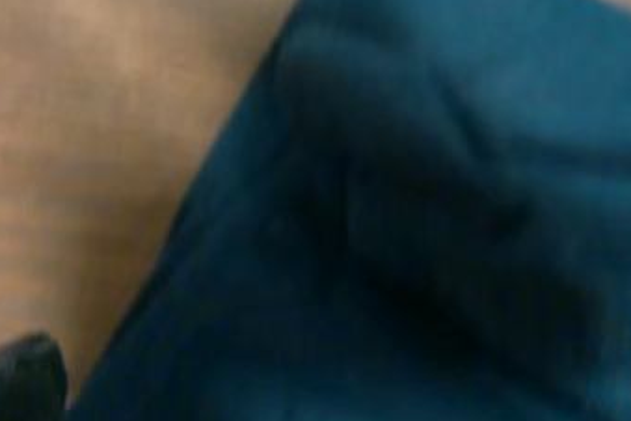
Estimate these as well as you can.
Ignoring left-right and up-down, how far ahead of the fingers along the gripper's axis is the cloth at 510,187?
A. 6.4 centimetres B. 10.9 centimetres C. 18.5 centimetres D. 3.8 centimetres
B.
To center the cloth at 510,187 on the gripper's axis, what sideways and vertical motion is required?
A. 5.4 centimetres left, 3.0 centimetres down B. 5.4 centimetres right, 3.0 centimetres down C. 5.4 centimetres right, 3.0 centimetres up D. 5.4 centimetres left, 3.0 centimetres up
B.
